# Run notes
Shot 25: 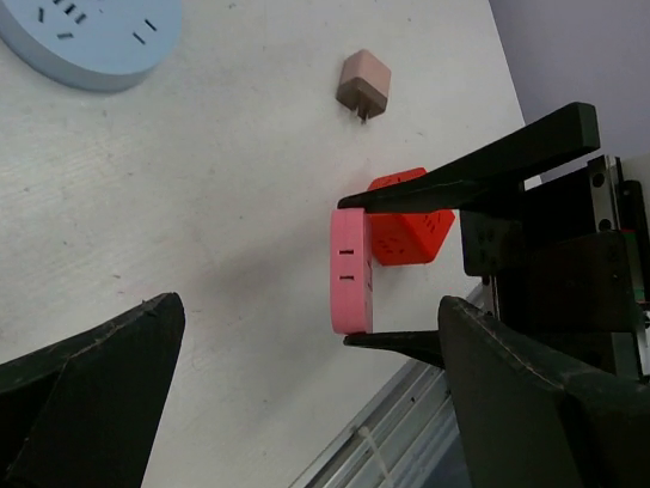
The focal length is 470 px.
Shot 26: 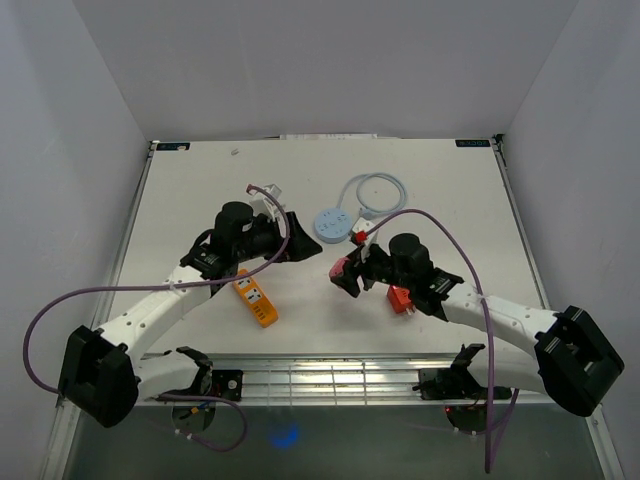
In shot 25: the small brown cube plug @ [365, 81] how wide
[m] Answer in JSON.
{"answer_m": 0.045}
